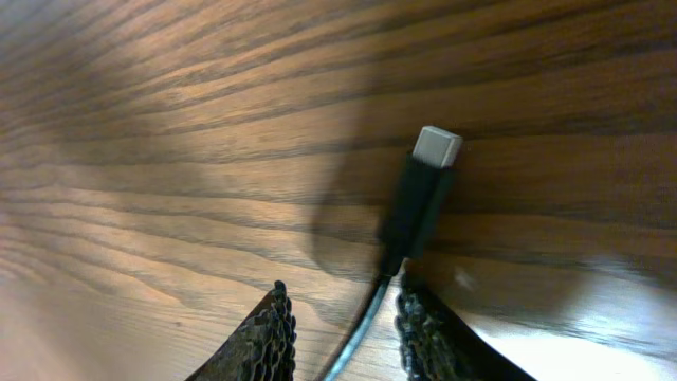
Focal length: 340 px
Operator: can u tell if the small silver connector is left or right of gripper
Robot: right
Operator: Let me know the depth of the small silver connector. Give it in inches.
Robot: approximately 2.9 inches
